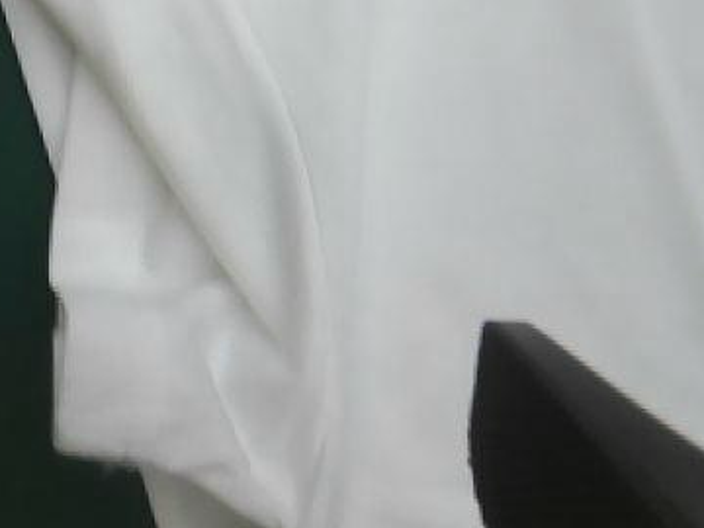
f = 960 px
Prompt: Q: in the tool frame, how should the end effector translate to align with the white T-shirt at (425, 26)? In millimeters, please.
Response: right by 56, up by 9

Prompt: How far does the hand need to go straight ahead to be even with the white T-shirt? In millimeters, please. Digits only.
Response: 147

